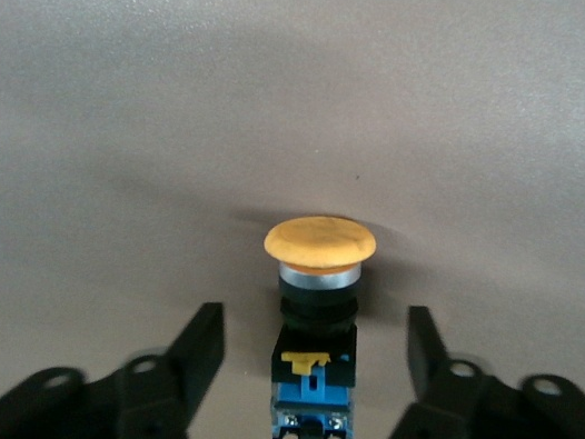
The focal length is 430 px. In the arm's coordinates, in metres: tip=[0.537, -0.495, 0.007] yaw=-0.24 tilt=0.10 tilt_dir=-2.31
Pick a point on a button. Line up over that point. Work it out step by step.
Button: pixel (316, 351)
Where the gripper would land: (315, 339)
Gap right in the picture ≈ 0.003 m
Gap up in the picture ≈ 0.009 m (as if seen from straight overhead; perspective puts the point's pixel below the landing spot)
Picture right, in the arm's axes = (cos(yaw), sin(yaw)) = (cos(-0.24), sin(-0.24)) = (0.971, -0.238)
Picture up, in the arm's axes = (-sin(yaw), cos(yaw)) = (0.238, 0.971)
Move = gap right × picture right + gap up × picture up = 0.003 × (0.971, -0.238) + 0.009 × (0.238, 0.971) = (0.005, 0.008) m
Target = tip + move = (0.537, -0.495) + (0.005, 0.008) = (0.542, -0.487) m
Length of the move = √(0.005² + 0.008²) = 0.009 m
Lined up already (within 0.02 m)? 0.009 < 0.02, so yes
